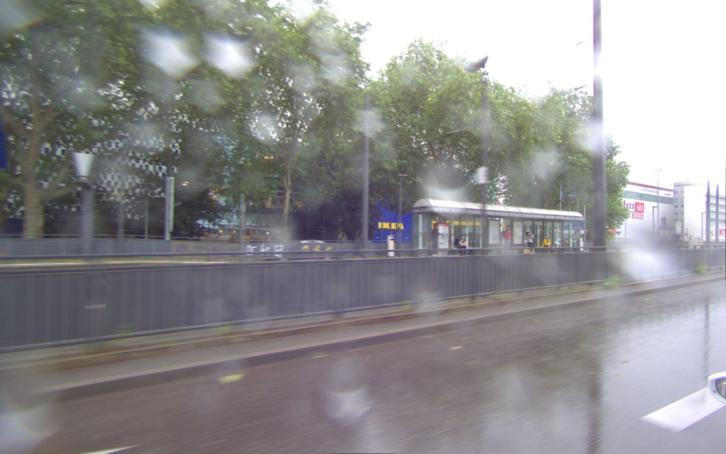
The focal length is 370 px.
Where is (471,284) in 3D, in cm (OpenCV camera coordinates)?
(196, 97, 691)

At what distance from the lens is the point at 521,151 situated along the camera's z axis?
34348mm

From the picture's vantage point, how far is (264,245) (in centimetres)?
1769

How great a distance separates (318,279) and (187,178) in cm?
3612

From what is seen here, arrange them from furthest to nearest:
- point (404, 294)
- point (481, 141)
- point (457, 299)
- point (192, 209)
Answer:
point (192, 209)
point (481, 141)
point (457, 299)
point (404, 294)

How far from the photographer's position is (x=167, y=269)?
496 inches

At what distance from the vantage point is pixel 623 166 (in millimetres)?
50777

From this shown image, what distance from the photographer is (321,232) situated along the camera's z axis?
60.1 m

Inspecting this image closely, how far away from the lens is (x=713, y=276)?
1243 centimetres

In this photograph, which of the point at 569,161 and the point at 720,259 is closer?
the point at 720,259

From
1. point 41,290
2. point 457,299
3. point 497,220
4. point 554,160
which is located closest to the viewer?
point 41,290

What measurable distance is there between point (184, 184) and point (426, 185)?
23165mm

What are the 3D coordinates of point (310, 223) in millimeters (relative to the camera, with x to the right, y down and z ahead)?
(-8762, -898, 58985)

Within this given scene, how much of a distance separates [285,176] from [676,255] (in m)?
25.6

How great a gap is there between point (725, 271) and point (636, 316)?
6116mm

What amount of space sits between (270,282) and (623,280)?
32.0ft

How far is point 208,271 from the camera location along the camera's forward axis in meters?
13.3

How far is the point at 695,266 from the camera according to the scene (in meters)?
13.0

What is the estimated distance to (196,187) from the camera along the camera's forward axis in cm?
3656

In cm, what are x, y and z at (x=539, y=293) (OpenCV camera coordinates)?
(363, 127, 778)

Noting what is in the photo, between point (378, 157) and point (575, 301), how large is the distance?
25409 millimetres

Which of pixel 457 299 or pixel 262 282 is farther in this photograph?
pixel 457 299

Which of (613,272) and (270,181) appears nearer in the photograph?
(613,272)
